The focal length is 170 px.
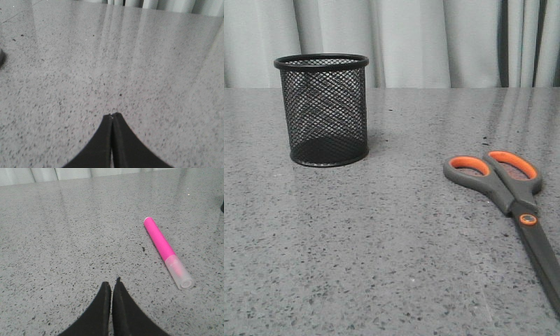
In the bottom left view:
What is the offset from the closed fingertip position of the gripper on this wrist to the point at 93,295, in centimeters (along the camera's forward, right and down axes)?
(5.2, -1.8, 1.6)

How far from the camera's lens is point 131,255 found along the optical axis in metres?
0.214

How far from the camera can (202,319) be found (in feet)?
0.460

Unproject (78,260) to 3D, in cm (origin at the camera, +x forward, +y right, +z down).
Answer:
(21.2, -4.2, 1.9)

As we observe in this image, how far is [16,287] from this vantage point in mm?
185

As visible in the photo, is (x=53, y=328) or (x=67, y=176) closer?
(x=53, y=328)

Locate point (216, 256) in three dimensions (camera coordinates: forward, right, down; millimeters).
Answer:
(198, 119, 13)

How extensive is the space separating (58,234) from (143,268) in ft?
0.487

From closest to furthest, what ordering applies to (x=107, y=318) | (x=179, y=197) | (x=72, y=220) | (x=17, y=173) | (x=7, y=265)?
(x=107, y=318) → (x=7, y=265) → (x=72, y=220) → (x=179, y=197) → (x=17, y=173)

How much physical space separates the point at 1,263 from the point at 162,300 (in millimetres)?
198

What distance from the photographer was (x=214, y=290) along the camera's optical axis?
0.530 feet

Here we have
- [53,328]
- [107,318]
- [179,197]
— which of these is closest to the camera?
[107,318]

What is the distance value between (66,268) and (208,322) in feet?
0.492

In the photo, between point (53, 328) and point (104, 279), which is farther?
point (104, 279)

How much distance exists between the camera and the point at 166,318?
0.471ft

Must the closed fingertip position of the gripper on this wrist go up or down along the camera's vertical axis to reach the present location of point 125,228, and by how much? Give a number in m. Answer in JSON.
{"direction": "up", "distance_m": 0.060}

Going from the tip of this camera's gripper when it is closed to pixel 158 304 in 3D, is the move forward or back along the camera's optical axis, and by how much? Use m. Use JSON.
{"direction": "forward", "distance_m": 0.038}

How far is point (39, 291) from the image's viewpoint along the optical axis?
17.8 cm

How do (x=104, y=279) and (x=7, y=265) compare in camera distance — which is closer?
(x=104, y=279)

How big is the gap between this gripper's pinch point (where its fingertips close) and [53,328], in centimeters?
6.6

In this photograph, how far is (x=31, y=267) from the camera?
0.209 meters

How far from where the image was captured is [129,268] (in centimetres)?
19.5

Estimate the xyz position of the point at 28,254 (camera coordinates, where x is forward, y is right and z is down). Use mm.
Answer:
(232, -111, 12)

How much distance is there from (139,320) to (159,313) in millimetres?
86

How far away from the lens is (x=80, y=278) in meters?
0.188

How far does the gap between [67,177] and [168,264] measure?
46.9 cm

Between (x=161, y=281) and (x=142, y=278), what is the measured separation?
0.019 m
